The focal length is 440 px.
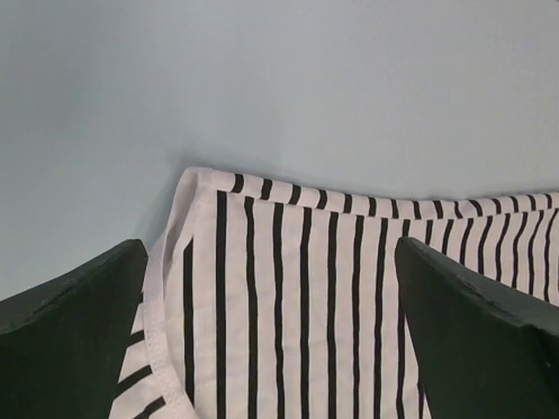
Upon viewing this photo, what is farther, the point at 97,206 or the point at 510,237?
the point at 510,237

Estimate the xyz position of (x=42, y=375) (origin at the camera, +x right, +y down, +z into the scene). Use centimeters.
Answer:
(-4.5, 3.2, 8.4)

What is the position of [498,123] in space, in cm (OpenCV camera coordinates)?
(16.2, -6.5, 32.5)

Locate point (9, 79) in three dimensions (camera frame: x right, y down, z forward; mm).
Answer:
(-127, -62, 202)

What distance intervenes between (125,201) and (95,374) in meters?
0.133

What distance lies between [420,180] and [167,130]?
0.560 ft

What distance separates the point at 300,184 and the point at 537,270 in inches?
8.69

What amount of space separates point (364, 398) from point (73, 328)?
9.63 inches

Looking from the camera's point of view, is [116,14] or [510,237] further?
[510,237]

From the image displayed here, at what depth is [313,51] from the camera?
0.259m

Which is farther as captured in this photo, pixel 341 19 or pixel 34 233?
pixel 341 19

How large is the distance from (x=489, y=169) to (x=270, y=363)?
0.210 metres

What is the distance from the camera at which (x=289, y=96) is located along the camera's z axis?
0.257m

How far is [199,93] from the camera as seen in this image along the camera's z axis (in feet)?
0.779

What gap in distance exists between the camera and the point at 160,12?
0.223m

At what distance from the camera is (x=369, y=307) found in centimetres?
29.3

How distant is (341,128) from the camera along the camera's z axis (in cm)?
27.2

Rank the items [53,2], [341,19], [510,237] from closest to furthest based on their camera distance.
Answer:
[53,2], [341,19], [510,237]

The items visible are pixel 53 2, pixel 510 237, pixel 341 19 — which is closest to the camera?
pixel 53 2

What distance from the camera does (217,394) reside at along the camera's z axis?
0.255 meters

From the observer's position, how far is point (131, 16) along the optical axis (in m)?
0.219

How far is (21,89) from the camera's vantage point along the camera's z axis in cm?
20.5

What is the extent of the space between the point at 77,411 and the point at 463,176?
28.8 cm
